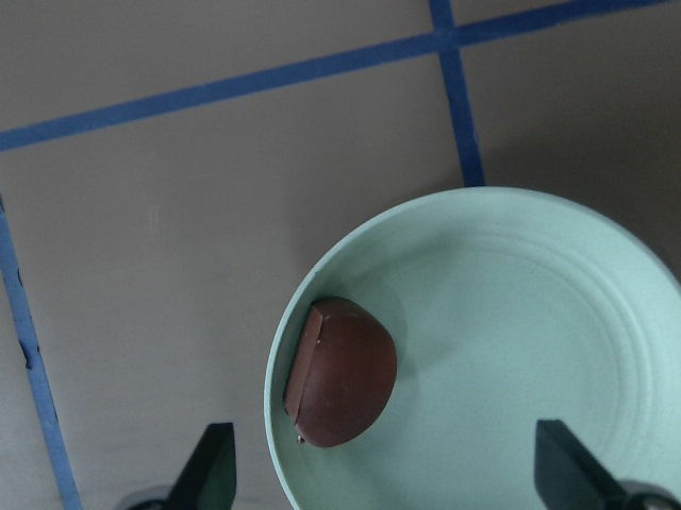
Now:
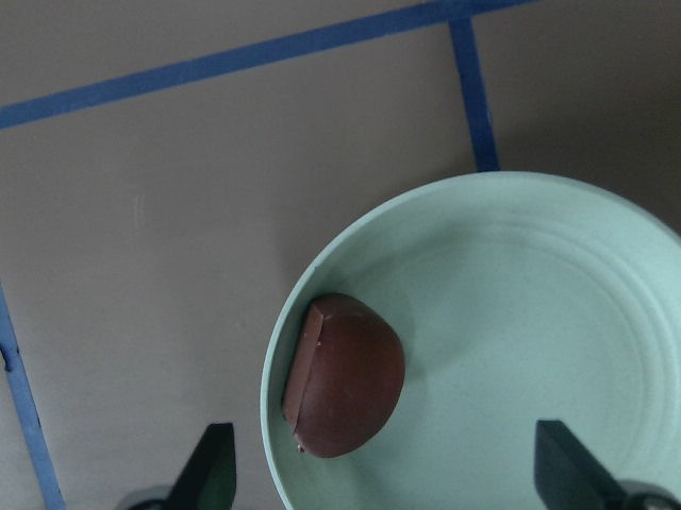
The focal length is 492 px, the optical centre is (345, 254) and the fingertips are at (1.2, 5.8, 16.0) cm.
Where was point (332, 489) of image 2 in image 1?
[329, 479]
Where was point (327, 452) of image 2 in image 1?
[325, 441]
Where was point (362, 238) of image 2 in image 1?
[358, 246]
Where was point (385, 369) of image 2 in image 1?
[379, 366]
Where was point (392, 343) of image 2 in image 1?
[385, 343]
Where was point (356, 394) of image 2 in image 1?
[352, 389]
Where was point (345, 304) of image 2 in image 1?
[342, 306]
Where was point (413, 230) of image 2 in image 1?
[405, 239]
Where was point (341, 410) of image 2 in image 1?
[338, 403]
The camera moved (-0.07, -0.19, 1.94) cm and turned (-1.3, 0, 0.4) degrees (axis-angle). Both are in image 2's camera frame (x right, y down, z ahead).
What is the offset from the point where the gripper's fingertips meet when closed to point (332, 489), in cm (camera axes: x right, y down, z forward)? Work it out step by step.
In image 1: (329, 479)
Lens distortion: small
Without the rotation = (329, 479) rotated by (1.3, 0, -0.4) degrees = (331, 466)
Disparity in y = 466 - 489 = -23 px
Pixels from centre = 466 - 254 = 212 px
Depth = (focal length * move down - pixels from centre * move ahead) / disparity = (492 * (-0.19) - 212 * 1.94) / (-23) = (-93.48 - 411.28) / (-23) = -504.76 / (-23) = 21.9 cm
Right of the camera = (x - centre x) * depth / focal length = (332 - 345) * 21.9 / 492 = -0.6 cm
Down from the camera = (y - centre y) * depth / focal length = (489 - 254) * 21.9 / 492 = 10.5 cm
From the fingertips = (right, down, depth) - fingertips = (-0.6, 10.5, 21.9) - (1.2, 5.8, 16.0) = (-1.8, 4.7, 5.9) cm
Is that point where the fingertips would close? no
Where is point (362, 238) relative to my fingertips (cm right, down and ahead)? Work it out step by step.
In image 1: (358, 246)
Lens distortion: small
Without the rotation = (358, 246) rotated by (1.3, 0, -0.4) degrees = (358, 235)
Disparity in x = 358 - 362 = -4 px, too small to triangulate
Depth by eye: about 20.3 cm
Right of the camera = (x - centre x) * depth / focal length = (362 - 345) * 20.3 / 492 = 0.7 cm
Down from the camera = (y - centre y) * depth / focal length = (238 - 254) * 20.3 / 492 = -0.7 cm
From the fingertips = (right, down, depth) - fingertips = (0.7, -0.7, 20.3) - (1.2, 5.8, 16.0) = (-0.5, -6.5, 4.3) cm
Is that point where the fingertips would close? no
